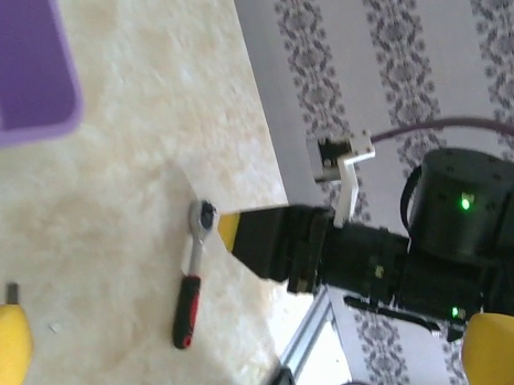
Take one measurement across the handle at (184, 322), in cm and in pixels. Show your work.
Actual span ≈ 6.6 cm
Edges: (180, 349), (192, 275)
Apparent span = √((192 - 180)² + (349 - 275)²) = 75 px
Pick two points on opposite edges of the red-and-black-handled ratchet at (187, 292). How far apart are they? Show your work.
Actual span ≈ 14.6 cm
Edges: (177, 348), (204, 201)
Apparent span = √((204 - 177)² + (348 - 201)²) = 149 px
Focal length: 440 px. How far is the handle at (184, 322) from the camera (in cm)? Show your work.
Depth = focal length × actual span / apparent span = 440 × 6.6 / 75 = 38.7 cm
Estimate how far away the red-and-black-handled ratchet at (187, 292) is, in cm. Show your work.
Depth = focal length × actual span / apparent span = 440 × 14.6 / 149 = 43.1 cm
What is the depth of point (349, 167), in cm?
33.6
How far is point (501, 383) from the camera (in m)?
0.082
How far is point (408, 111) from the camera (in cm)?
63.0
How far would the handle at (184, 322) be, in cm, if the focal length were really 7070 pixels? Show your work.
Depth = focal length × actual span / apparent span = 7070 × 6.6 / 75 = 622.2 cm
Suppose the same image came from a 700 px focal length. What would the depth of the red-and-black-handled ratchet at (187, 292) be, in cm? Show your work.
Depth = focal length × actual span / apparent span = 700 × 14.6 / 149 = 68.6 cm
